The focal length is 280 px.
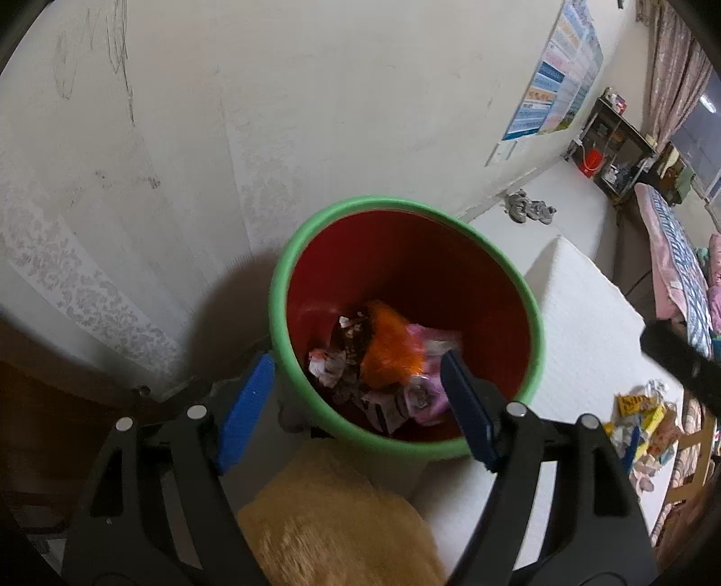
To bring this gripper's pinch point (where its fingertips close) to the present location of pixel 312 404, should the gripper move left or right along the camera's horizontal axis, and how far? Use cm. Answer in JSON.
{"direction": "left", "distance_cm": 3.0}

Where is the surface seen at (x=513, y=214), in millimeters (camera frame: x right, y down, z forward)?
(690, -309, 1073)

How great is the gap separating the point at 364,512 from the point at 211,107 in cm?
32.3

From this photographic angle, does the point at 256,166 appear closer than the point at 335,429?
No

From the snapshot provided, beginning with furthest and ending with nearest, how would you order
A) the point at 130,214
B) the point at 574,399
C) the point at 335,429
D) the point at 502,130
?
the point at 502,130
the point at 574,399
the point at 130,214
the point at 335,429

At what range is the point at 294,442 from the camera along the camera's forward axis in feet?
1.728

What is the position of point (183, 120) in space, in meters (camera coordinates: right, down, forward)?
(-0.145, -0.135, 0.165)

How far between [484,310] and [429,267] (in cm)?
8.7

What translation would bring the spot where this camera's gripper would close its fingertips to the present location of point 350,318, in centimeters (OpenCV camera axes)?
(-1.2, 1.9, 29.3)

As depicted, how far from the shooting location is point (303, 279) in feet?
0.850

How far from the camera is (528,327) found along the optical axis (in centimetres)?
22.5

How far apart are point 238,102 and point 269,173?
99mm

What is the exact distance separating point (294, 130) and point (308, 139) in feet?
0.082

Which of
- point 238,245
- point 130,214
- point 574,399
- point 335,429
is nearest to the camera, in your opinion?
point 335,429

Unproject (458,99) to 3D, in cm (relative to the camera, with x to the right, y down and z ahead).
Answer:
(17.0, -31.5, 37.5)

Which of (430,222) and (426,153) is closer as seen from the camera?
(430,222)

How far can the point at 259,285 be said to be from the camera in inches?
16.86

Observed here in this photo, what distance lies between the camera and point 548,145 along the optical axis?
1.088m

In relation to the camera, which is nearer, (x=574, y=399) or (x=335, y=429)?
(x=335, y=429)

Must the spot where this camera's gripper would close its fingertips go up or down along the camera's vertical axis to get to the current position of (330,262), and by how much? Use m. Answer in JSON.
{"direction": "up", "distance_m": 0.058}

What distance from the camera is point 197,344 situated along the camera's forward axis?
0.419 metres

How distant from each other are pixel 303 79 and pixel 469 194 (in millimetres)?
719

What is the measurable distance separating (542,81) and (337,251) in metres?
0.797

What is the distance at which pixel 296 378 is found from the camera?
0.174 meters

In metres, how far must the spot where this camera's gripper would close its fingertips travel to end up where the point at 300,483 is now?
0.118

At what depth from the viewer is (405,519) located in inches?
5.29

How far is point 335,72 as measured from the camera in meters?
0.221
